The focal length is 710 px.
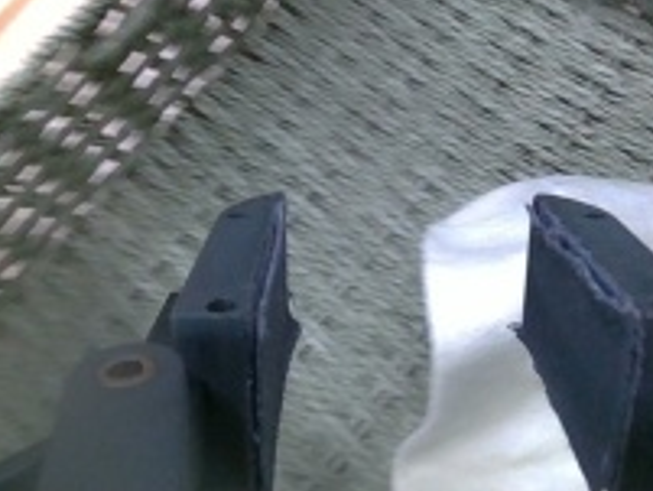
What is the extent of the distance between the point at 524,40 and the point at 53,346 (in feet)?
0.579

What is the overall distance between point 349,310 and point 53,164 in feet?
0.314

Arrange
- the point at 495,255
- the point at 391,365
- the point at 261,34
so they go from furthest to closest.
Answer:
the point at 261,34 → the point at 391,365 → the point at 495,255

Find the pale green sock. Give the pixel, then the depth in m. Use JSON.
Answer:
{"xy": [544, 469], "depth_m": 0.168}

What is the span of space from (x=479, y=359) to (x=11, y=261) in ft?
0.475

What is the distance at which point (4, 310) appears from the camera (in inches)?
8.99

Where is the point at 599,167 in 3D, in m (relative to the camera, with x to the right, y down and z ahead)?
(0.080, -0.023, 0.204)

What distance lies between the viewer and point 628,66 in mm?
212

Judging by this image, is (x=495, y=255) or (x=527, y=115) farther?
(x=527, y=115)

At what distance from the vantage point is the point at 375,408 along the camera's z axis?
19.6cm

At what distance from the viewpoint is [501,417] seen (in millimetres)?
167

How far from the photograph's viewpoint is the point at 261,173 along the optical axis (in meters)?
0.227

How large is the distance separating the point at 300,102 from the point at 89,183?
7.3cm

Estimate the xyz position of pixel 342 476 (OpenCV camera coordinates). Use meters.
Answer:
(0.005, 0.062, 0.193)

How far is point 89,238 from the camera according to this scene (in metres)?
0.231

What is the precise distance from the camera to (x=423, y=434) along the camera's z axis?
166 mm

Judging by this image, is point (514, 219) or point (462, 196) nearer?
point (514, 219)

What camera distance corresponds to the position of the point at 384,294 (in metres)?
0.206
